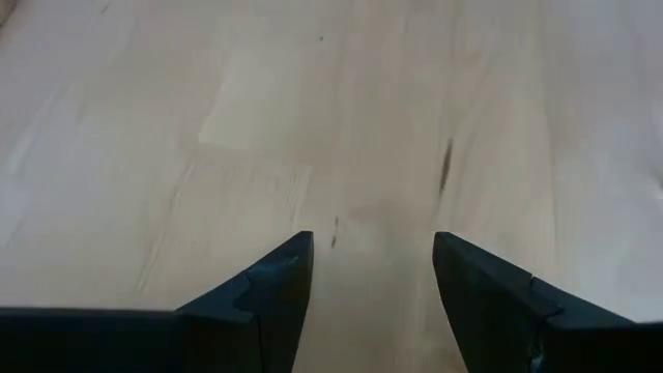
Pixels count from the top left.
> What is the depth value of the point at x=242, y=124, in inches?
5.2
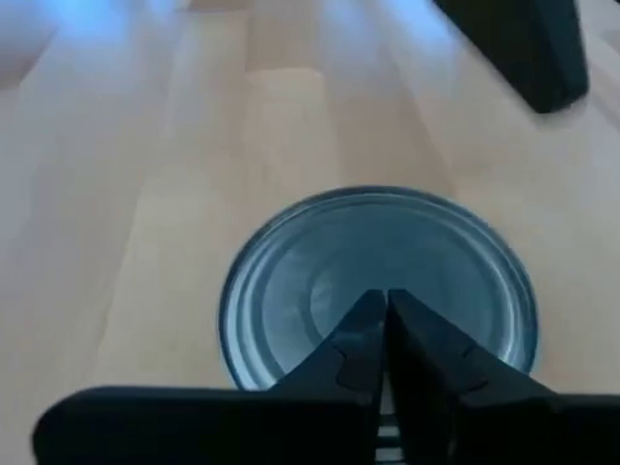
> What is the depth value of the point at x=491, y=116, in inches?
8.4
